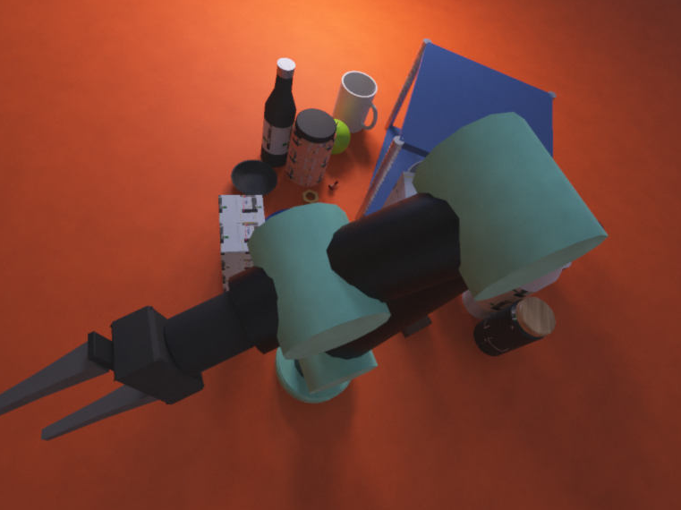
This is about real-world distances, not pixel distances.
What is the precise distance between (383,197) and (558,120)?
0.71 metres

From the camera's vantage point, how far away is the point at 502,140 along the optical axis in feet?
0.90

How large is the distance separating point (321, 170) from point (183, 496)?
0.60 meters

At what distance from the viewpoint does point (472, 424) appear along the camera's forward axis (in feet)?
2.23

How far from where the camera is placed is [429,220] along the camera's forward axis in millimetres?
291

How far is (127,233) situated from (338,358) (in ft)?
1.52

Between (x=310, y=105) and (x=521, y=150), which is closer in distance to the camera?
(x=521, y=150)

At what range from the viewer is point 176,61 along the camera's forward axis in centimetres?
91.3

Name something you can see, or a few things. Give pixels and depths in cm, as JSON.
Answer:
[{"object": "bowl", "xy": [254, 177], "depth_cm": 80.8}, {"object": "jar", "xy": [310, 147], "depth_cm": 72.3}, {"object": "mug", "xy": [353, 104], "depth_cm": 86.5}, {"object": "block", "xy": [417, 327], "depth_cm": 71.9}]

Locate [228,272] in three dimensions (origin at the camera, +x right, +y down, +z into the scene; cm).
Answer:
(-17.2, 2.7, 58.9)

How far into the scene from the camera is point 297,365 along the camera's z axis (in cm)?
60.2

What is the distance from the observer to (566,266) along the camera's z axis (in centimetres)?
72.8

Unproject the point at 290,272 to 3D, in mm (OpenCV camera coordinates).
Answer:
(-41, 14, 315)

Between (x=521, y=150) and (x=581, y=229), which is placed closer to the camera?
(x=581, y=229)

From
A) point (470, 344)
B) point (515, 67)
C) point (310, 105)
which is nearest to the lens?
point (470, 344)

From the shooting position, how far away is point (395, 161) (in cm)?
91.4

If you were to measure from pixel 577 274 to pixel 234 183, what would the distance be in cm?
80.3

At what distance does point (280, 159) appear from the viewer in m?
0.82
